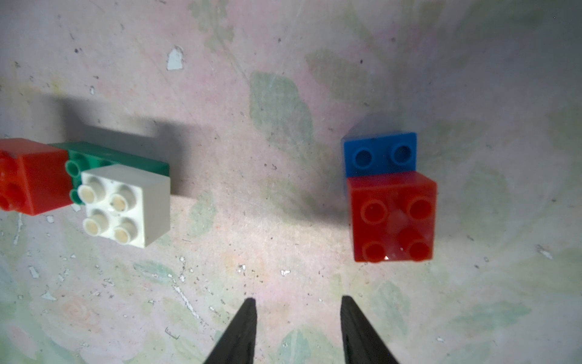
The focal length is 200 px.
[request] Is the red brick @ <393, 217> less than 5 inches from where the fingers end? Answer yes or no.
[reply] Yes.
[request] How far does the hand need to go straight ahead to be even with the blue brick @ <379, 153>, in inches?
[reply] The blue brick @ <379, 153>: 1.0 inches.
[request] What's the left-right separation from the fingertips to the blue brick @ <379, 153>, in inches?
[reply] Approximately 1.5 inches to the right.
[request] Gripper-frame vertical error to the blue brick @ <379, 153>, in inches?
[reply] Roughly 2.3 inches up.
